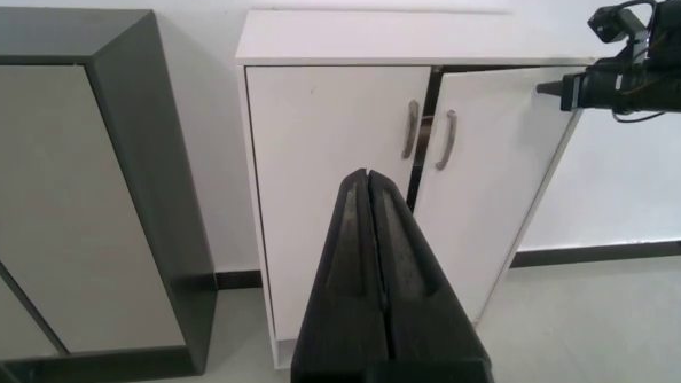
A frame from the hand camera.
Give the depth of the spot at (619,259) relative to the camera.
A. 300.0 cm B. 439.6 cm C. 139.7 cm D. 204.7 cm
C.
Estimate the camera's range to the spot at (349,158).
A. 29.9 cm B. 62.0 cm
B.
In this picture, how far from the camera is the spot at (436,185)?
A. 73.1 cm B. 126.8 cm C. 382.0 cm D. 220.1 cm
A.
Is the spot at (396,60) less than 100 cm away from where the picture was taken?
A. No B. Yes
B.
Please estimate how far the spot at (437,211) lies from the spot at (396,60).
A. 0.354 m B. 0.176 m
A.
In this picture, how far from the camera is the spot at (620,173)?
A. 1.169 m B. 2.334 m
A.
